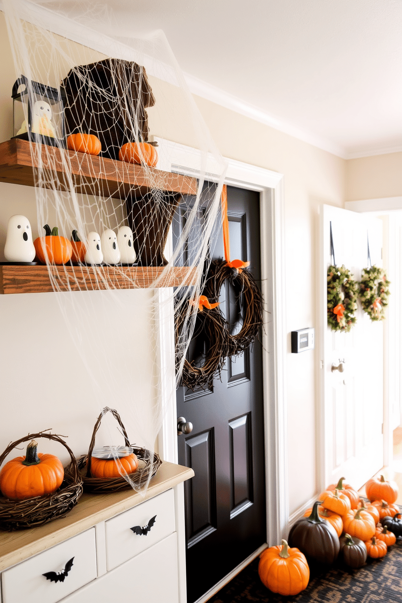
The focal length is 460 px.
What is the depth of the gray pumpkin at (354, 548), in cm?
243.8
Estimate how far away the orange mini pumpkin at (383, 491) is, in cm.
303.1
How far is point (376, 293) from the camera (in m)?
3.334
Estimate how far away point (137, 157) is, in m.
1.367
